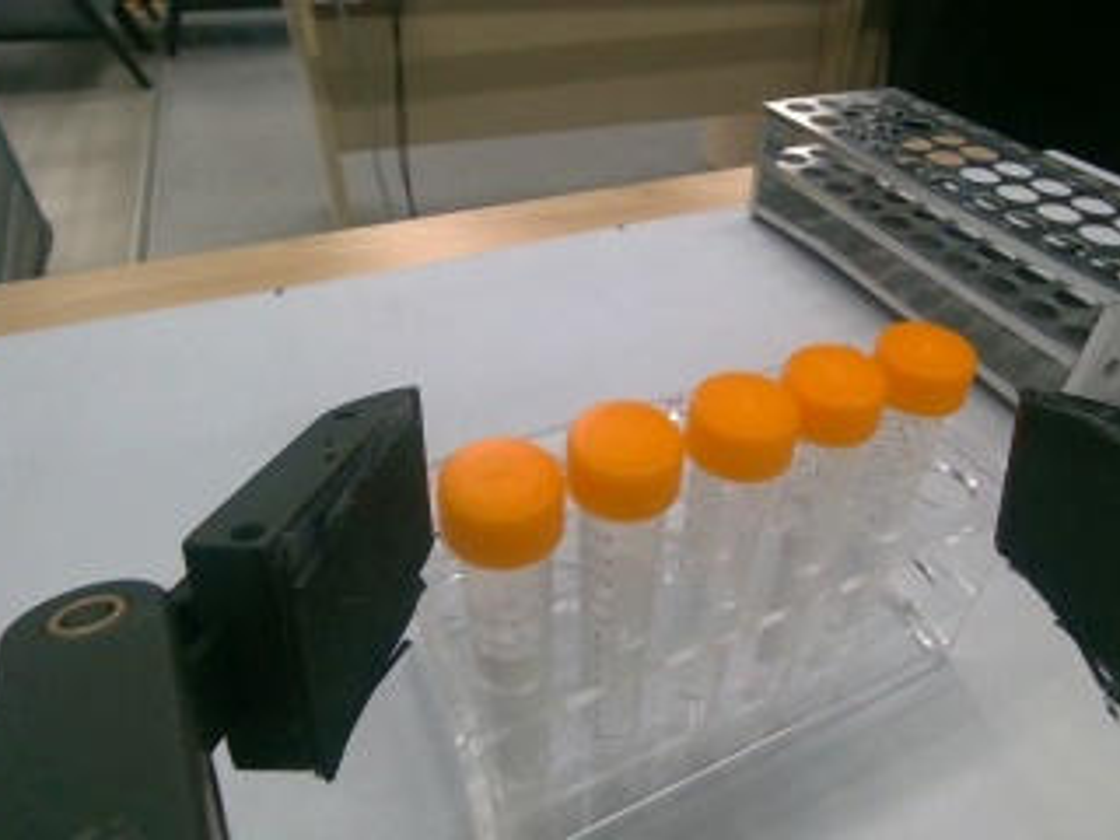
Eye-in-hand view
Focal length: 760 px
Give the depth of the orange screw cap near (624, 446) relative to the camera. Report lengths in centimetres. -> Approximately 13.0 centimetres.
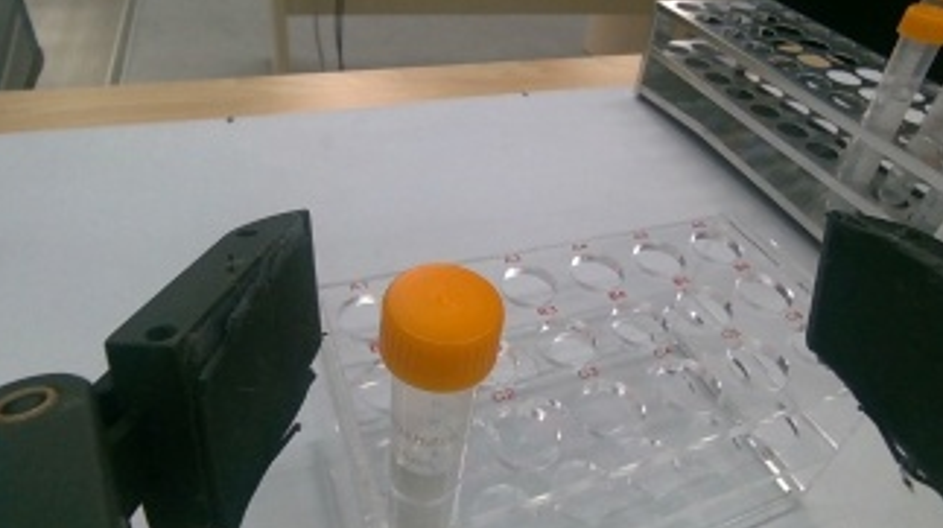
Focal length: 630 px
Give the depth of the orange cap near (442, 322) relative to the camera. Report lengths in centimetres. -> Approximately 10.2 centimetres.
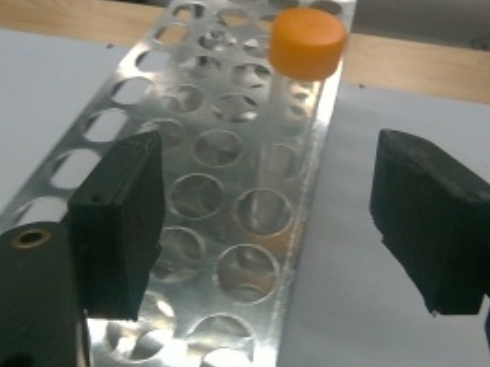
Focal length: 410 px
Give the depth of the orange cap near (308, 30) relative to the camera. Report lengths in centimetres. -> Approximately 10.7 centimetres.
